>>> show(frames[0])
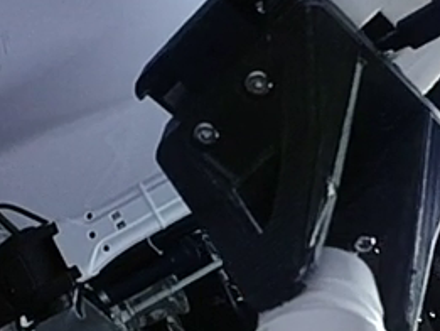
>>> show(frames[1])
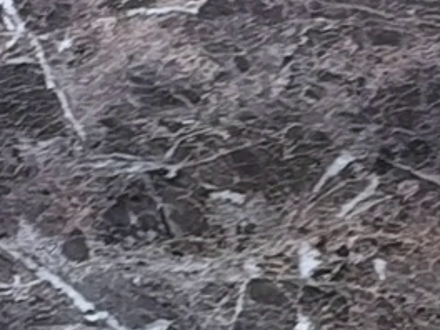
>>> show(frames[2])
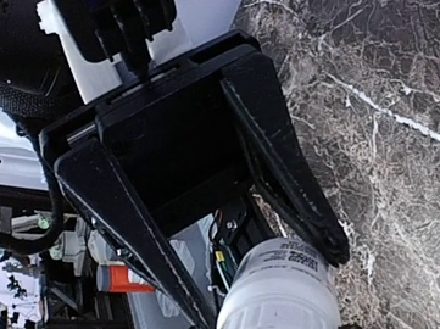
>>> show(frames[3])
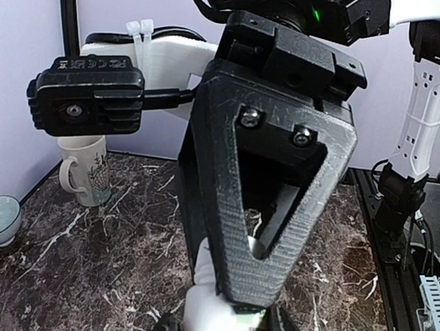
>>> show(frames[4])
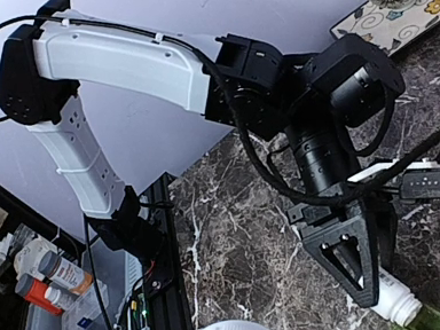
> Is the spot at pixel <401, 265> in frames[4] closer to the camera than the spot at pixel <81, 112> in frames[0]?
Yes.
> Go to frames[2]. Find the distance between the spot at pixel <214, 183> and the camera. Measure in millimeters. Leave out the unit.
189
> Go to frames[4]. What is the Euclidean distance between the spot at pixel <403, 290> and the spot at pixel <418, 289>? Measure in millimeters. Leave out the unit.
58
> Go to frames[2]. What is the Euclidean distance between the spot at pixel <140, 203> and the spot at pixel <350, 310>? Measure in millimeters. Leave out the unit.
284
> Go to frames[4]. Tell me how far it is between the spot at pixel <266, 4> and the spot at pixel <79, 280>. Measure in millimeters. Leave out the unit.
657
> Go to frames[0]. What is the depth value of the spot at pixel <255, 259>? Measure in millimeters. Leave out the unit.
116
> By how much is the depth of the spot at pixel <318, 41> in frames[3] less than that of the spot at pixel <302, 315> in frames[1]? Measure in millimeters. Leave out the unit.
120
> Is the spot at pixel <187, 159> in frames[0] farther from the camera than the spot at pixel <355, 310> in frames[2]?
No.
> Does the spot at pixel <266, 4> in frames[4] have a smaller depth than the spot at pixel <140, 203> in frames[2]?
No.
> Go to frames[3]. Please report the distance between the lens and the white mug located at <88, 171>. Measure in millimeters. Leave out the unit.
510
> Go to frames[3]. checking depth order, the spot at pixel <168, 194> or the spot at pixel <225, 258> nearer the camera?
spot at pixel <225, 258>
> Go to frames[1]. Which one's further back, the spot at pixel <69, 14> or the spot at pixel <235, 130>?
spot at pixel <69, 14>
